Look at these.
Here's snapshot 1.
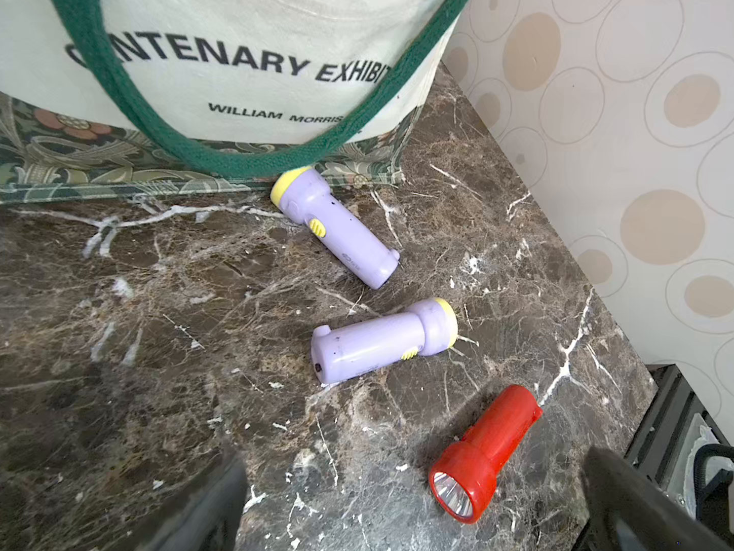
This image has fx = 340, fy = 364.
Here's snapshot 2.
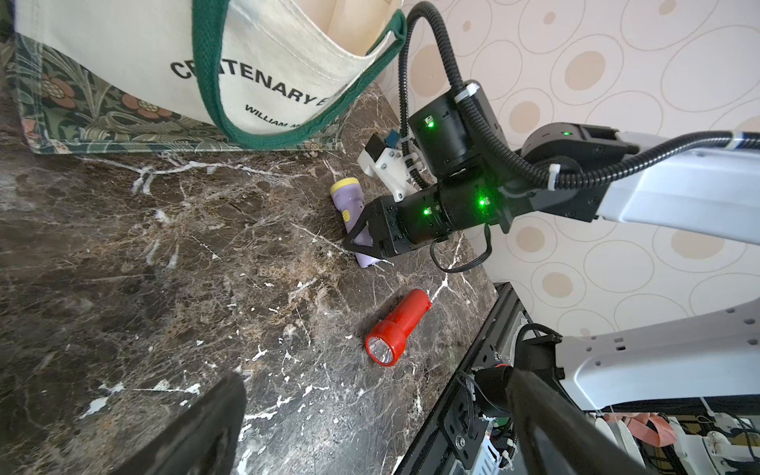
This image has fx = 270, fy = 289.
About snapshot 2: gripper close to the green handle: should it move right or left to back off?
right
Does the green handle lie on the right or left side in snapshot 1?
left
